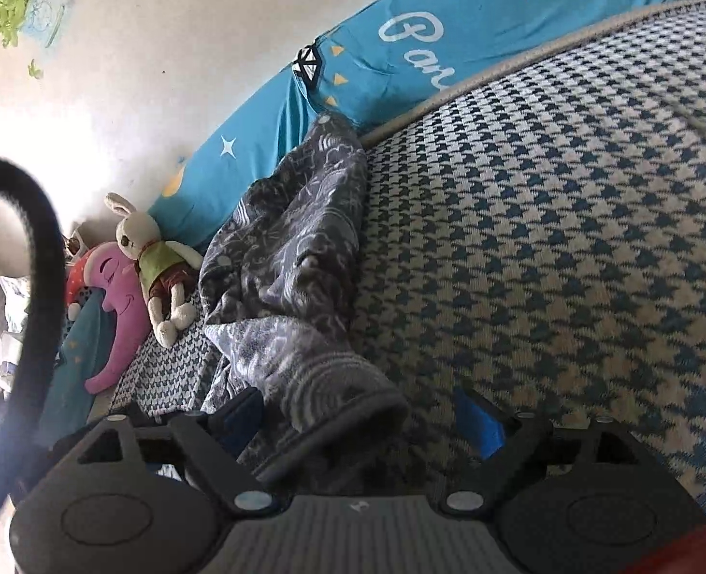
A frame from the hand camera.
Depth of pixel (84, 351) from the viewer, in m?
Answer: It's about 0.640 metres away.
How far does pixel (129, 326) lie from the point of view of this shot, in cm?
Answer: 65.3 centimetres.
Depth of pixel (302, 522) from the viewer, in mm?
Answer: It's about 49 millimetres away.
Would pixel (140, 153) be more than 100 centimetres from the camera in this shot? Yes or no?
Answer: No.
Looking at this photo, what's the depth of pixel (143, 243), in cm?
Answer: It's about 64.8 centimetres away.
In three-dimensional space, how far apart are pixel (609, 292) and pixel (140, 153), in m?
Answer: Approximately 0.857 metres.
